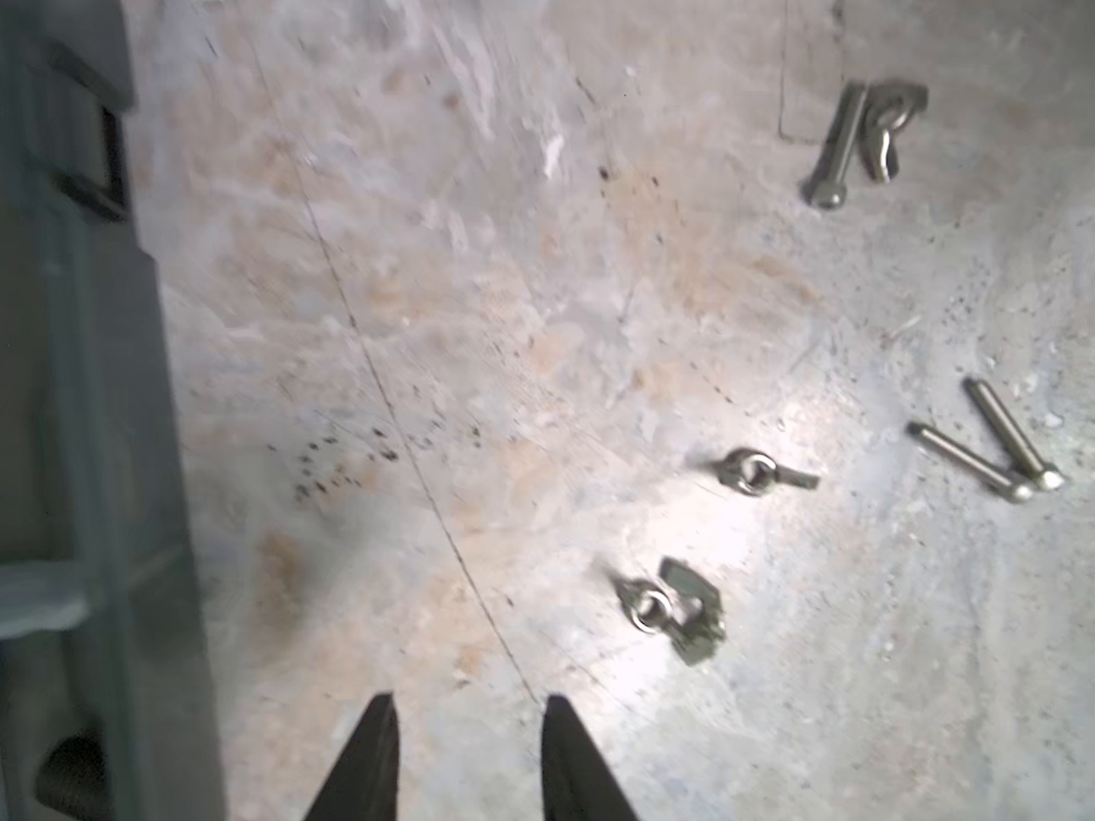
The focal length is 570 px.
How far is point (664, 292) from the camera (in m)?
0.169
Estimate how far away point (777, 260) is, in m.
0.169
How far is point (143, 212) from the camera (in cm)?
16.4
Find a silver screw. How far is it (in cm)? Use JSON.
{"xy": [1012, 484], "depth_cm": 17.4}
